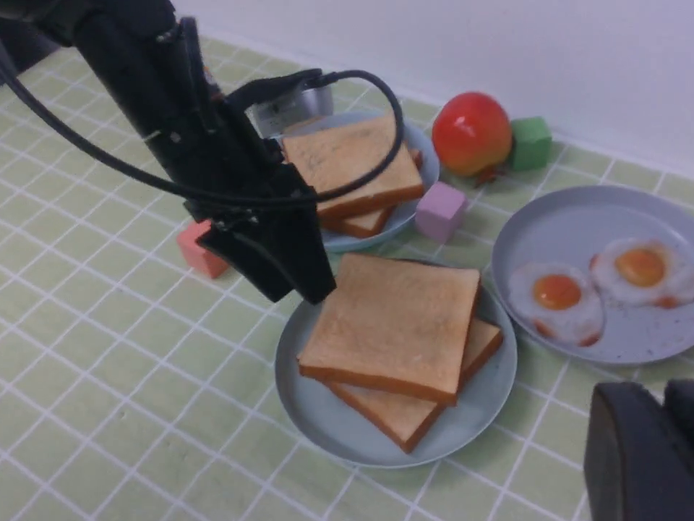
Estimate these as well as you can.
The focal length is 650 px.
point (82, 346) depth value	589 millimetres
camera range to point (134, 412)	533 millimetres
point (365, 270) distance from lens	531 millimetres
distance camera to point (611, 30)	561 millimetres
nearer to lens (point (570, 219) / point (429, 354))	Point (429, 354)
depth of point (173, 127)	401 millimetres
